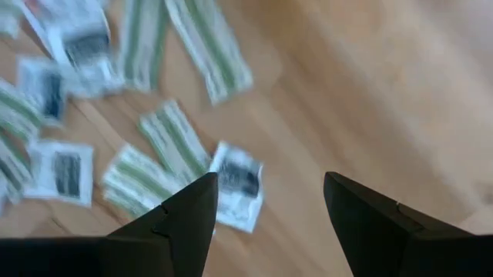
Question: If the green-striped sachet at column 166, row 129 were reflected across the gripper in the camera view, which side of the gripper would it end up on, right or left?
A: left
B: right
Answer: B

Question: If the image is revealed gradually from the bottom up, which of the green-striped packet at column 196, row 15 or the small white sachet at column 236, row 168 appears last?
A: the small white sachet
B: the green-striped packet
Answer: B

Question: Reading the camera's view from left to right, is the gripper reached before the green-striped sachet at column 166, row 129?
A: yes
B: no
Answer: B

